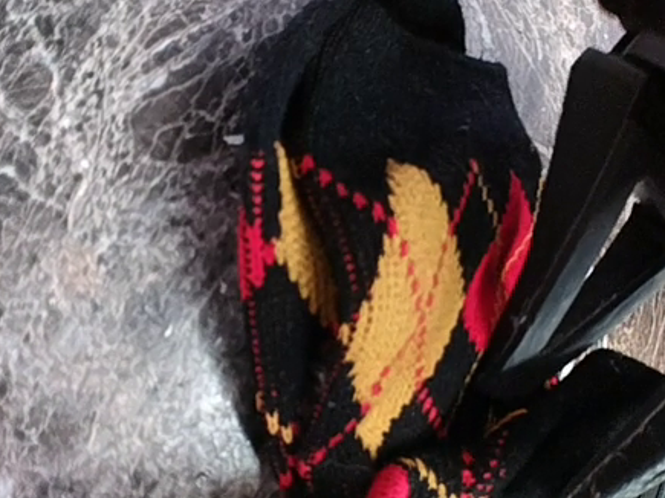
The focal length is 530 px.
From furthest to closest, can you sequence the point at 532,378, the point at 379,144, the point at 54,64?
the point at 532,378 > the point at 379,144 > the point at 54,64

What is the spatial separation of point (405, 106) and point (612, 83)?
0.042m

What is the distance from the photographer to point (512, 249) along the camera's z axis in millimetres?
111

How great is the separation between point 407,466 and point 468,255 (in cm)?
4.2

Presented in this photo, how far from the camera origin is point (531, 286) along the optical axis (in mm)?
105

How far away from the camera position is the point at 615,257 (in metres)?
0.121

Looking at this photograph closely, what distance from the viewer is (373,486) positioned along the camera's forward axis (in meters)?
0.086

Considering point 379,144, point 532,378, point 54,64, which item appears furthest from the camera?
point 532,378

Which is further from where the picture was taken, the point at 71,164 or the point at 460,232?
the point at 460,232

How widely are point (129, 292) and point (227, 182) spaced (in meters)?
0.025

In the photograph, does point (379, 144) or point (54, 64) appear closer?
point (54, 64)

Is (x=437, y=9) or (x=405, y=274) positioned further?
(x=437, y=9)

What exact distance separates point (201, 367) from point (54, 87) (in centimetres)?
5.0

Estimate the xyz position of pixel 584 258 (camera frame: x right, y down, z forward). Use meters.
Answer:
(0.053, 0.002, 0.103)

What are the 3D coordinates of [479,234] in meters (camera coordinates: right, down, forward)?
(0.029, -0.003, 0.101)

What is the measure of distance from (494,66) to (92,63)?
0.091 meters

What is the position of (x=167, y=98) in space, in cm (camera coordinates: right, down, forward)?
(-2.7, -2.5, 8.1)

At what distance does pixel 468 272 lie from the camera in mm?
99

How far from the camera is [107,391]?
0.238 feet

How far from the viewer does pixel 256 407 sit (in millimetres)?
88

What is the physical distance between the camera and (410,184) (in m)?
0.085

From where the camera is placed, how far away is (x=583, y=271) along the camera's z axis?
105mm
